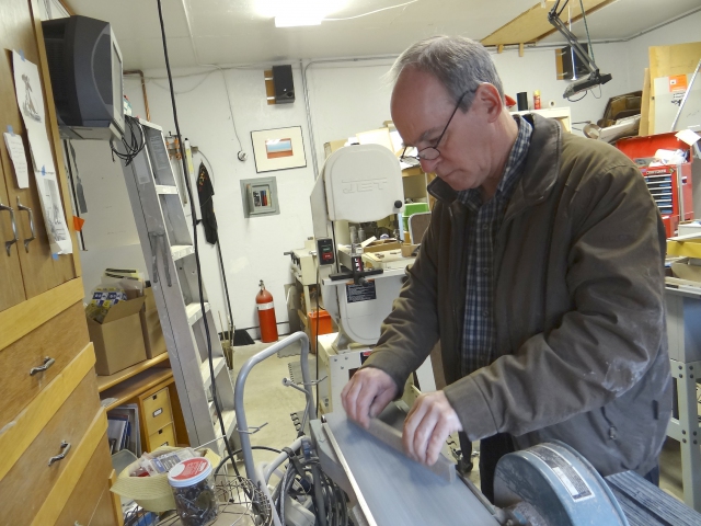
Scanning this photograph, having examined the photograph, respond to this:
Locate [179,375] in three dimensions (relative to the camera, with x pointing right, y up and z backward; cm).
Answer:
(-78, -51, -209)

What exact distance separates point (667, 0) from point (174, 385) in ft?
15.8

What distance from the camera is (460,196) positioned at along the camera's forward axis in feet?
3.66

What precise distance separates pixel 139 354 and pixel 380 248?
132cm

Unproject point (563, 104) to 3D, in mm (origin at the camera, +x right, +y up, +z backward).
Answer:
(2261, 1680, -4855)

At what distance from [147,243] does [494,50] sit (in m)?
4.13

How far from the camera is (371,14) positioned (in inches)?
136

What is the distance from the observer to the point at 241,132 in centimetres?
436

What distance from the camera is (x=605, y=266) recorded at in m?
0.74

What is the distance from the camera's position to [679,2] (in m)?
3.94

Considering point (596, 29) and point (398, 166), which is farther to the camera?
point (596, 29)

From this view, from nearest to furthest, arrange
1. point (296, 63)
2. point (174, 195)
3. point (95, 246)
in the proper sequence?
point (174, 195) → point (95, 246) → point (296, 63)

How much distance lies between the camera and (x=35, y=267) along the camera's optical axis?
95 cm

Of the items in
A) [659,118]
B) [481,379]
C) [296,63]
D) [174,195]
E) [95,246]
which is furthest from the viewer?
[296,63]

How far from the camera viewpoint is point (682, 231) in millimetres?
1933

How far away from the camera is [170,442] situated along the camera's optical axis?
223cm

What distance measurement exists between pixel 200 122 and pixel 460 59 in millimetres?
3836

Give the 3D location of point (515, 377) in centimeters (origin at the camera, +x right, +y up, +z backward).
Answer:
(27, -19, -74)

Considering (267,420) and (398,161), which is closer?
(398,161)

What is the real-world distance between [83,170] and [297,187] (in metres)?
1.94

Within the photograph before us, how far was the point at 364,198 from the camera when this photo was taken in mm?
1900

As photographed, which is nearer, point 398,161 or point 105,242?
point 398,161

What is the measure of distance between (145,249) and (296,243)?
8.54 feet
